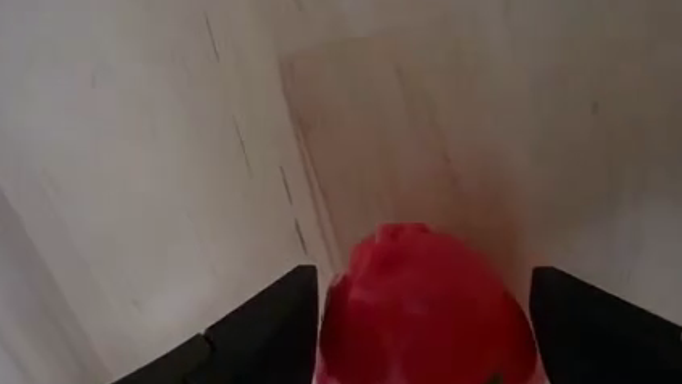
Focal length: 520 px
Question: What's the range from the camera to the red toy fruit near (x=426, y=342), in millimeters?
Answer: about 91 millimeters

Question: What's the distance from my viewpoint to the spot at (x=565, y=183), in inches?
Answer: about 4.2 inches

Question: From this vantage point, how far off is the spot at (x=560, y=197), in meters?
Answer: about 0.108 meters

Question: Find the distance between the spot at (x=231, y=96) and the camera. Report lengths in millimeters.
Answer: about 125 millimeters

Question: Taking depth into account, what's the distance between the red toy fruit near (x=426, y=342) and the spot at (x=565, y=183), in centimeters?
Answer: about 4.6 centimeters

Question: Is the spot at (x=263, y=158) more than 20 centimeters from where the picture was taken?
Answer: no

